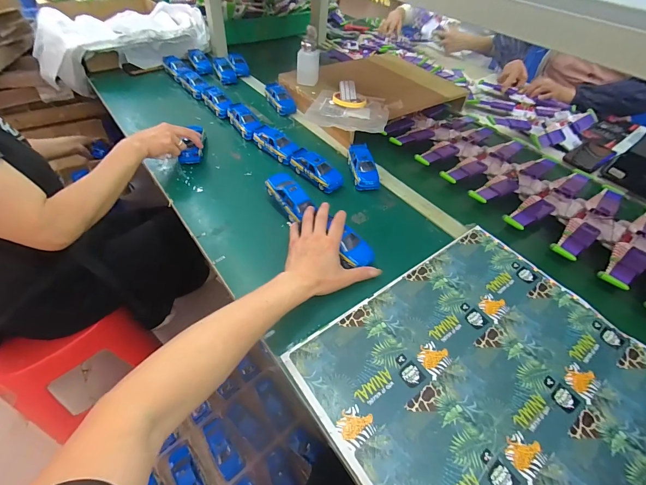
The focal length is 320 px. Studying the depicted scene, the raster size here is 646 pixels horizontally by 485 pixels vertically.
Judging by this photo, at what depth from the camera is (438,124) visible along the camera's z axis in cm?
85.6

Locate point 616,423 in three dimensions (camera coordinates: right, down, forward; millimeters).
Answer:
(372, 229, 400)

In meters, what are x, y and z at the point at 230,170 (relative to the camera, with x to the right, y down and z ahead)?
(-0.207, -0.160, 0.704)

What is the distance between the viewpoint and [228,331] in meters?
0.352

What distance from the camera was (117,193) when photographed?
0.571 metres

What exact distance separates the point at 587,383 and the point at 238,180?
2.254 ft

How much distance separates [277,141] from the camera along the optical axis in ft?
2.383

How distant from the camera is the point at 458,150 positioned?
2.521ft

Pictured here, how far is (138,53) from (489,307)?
1.174 meters

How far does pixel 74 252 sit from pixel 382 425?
0.633m

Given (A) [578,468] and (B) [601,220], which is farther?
(B) [601,220]

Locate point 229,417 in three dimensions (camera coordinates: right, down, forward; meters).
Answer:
(-0.235, 0.439, 0.792)

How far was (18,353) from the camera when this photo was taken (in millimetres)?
667

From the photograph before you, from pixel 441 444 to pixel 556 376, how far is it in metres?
0.200

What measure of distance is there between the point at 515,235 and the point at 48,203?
0.847 metres

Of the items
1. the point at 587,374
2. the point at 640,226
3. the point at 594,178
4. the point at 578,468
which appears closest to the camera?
the point at 578,468

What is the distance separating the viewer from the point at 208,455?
2.423 ft

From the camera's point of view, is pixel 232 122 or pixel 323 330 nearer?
pixel 323 330

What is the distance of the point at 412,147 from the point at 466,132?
0.193 metres

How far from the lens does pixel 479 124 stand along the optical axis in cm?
88.6

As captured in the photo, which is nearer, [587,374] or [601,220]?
[587,374]

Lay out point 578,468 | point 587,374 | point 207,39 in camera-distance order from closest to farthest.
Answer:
1. point 578,468
2. point 587,374
3. point 207,39

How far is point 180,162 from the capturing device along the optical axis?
70.6 cm
